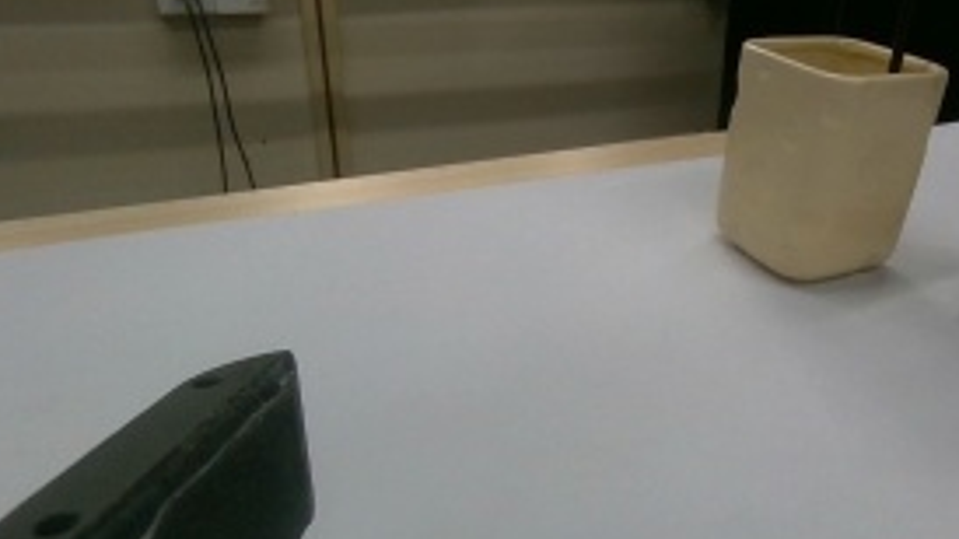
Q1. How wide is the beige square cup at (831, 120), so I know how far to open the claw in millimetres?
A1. 94

